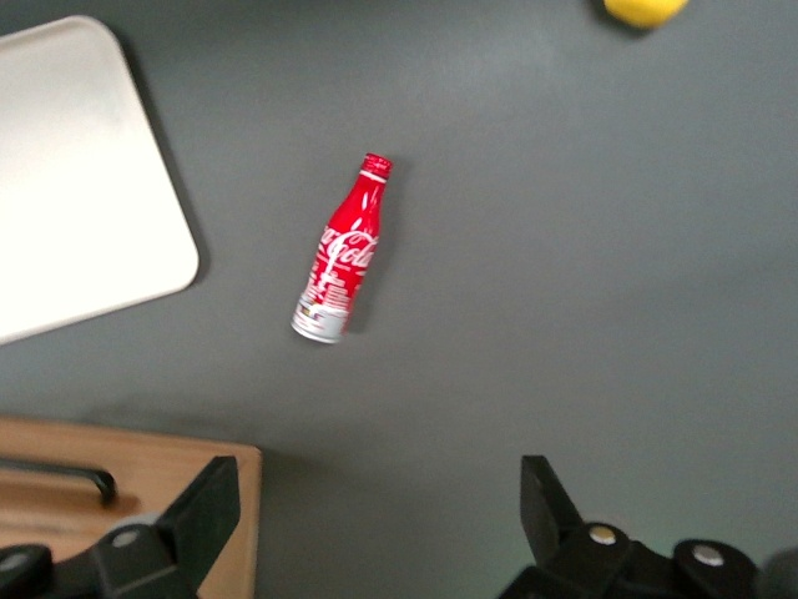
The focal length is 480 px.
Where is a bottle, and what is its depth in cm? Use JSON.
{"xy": [350, 236], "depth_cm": 43.5}
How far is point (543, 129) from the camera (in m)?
0.476
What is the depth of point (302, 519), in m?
0.562
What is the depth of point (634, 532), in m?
0.579
